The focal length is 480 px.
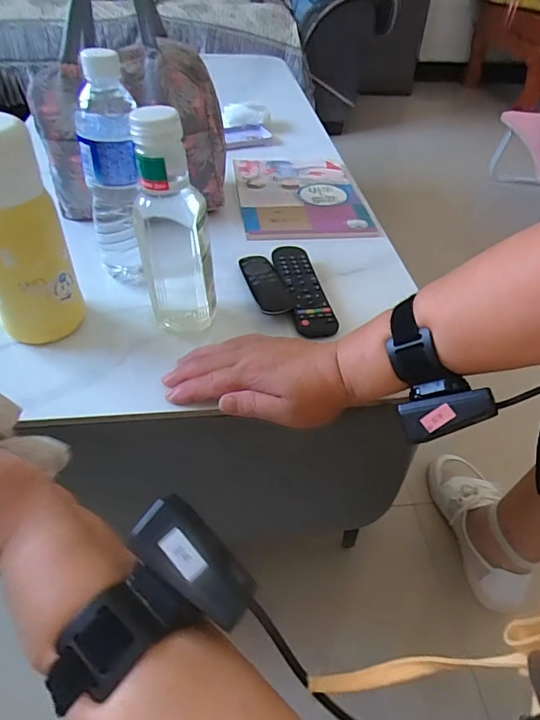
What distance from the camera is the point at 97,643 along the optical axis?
219 mm

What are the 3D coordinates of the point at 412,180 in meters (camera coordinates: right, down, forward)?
(0.591, -0.746, 1.996)

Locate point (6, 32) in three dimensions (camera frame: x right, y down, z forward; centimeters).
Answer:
(-99.1, -123.2, 180.5)

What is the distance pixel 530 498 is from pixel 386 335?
16.40 inches

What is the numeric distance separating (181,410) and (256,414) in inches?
2.74

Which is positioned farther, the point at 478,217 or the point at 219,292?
the point at 478,217

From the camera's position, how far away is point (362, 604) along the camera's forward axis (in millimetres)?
710

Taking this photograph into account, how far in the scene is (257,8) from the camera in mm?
1891

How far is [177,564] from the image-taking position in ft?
0.793

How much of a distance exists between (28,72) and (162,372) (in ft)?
6.813

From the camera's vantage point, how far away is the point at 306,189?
0.764 m

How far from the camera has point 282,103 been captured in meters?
1.459

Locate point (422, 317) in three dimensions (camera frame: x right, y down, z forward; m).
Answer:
(0.113, -0.032, 0.355)

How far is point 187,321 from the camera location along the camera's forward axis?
0.502m

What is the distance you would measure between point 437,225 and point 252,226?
148.7 centimetres

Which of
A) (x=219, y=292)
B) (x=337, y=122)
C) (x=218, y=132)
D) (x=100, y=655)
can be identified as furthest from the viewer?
(x=337, y=122)

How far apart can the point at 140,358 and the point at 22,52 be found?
204.4 cm

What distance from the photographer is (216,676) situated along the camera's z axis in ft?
0.729

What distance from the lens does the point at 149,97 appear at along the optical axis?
1.856 ft

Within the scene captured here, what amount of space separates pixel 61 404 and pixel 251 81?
4.471 ft

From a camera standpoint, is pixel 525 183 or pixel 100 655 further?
pixel 525 183

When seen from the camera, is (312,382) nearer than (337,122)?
Yes

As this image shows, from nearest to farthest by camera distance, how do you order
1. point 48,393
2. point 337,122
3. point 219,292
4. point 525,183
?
1. point 48,393
2. point 219,292
3. point 525,183
4. point 337,122
